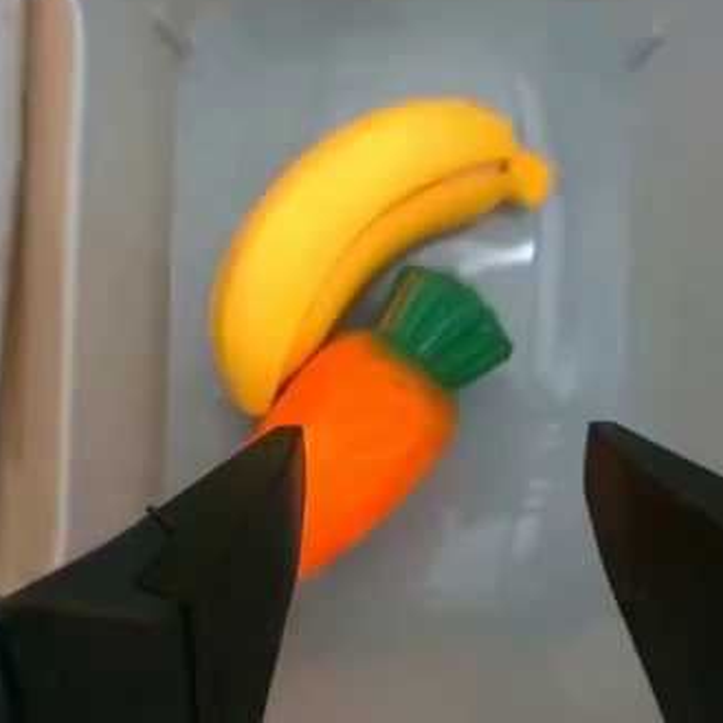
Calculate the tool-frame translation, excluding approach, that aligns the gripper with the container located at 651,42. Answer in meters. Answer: Move the gripper 0.066 m to the right and 0.062 m up.
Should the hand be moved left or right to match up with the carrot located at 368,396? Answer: I'd say left.
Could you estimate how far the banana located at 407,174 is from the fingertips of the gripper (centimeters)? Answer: The banana located at 407,174 is 7.7 cm away.
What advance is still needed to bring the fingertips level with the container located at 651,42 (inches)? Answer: The container located at 651,42 is 4.6 in ahead.
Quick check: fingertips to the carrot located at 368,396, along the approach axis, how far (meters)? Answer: 0.043 m or so.
